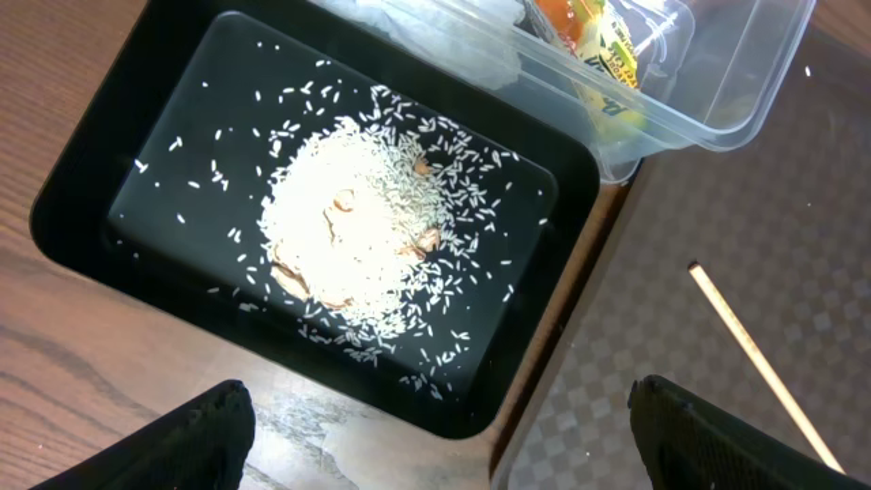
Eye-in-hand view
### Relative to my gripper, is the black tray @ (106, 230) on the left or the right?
Left

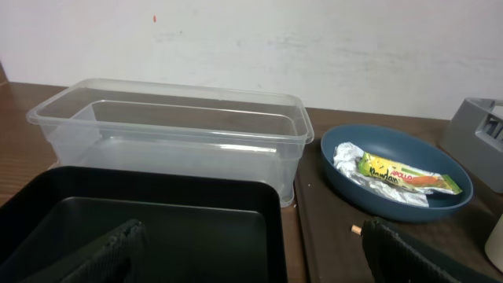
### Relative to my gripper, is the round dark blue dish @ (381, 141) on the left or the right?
Right

